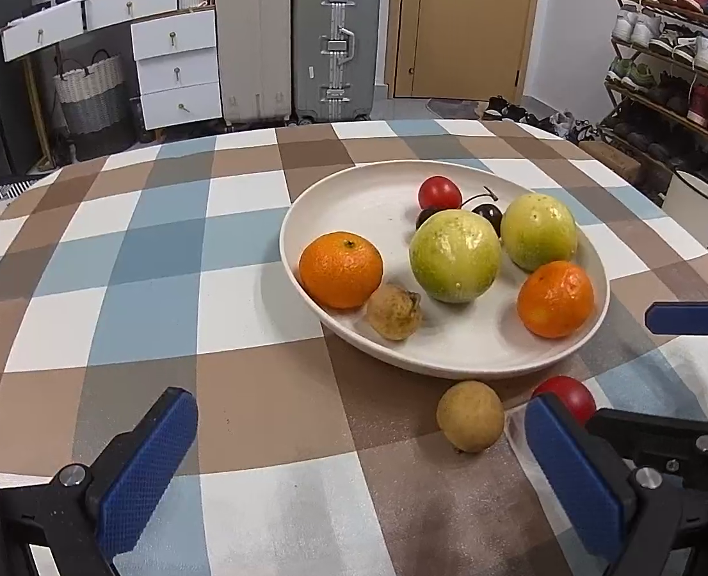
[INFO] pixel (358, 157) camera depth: 41.9 cm
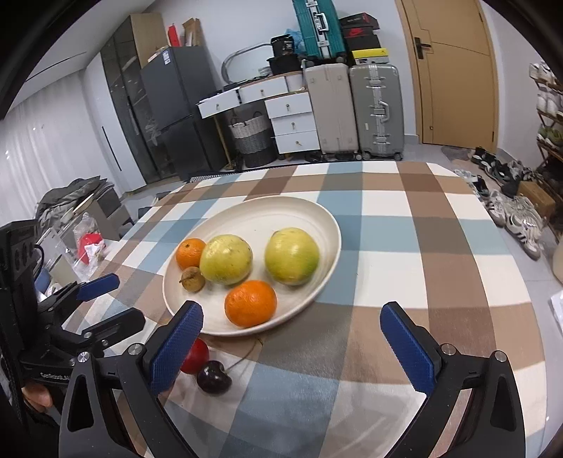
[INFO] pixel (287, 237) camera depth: 19.4 cm
